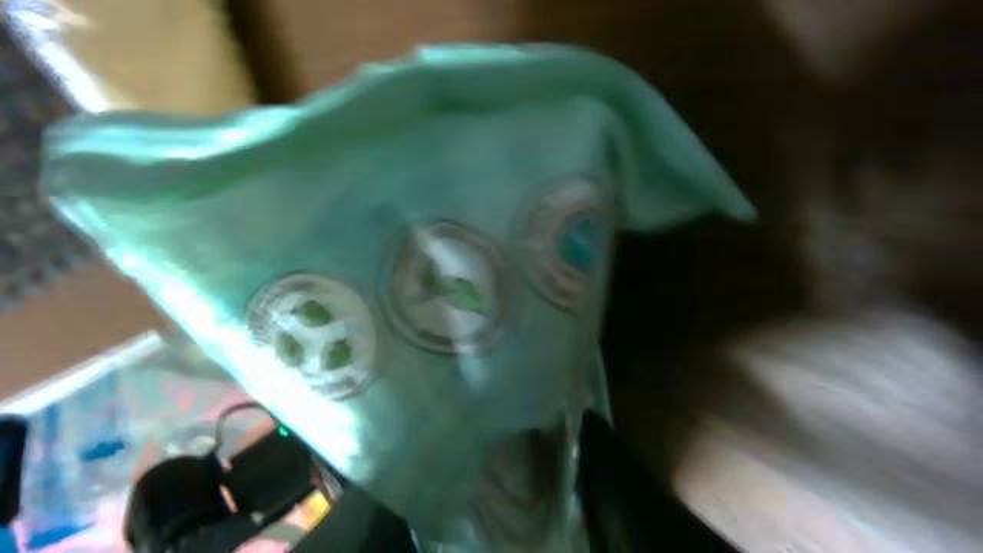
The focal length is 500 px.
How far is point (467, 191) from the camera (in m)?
0.07
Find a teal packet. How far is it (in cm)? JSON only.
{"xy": [363, 231], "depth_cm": 6.6}
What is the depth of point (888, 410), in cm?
6.1
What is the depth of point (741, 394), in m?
0.08
